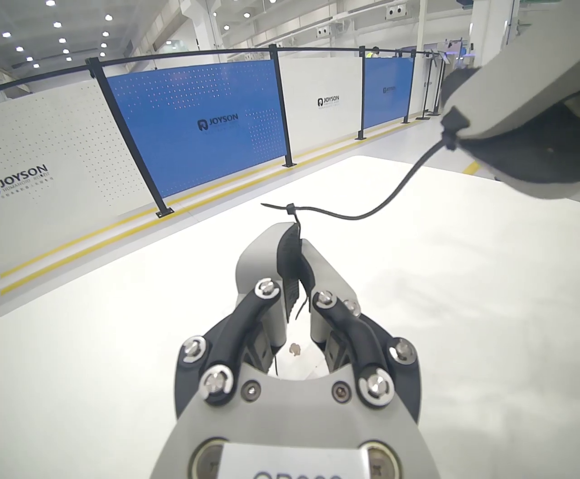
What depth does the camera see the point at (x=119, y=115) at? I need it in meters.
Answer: Estimated at 1.394 m.
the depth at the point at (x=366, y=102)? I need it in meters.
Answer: About 2.845 m.
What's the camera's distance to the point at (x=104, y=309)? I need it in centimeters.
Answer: That's 29.8 cm.
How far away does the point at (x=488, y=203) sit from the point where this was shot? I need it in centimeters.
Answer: About 38.6 cm.
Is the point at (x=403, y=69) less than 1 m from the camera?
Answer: no
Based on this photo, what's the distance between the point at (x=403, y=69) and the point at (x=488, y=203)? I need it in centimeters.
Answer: About 376.6 cm, straight-line.
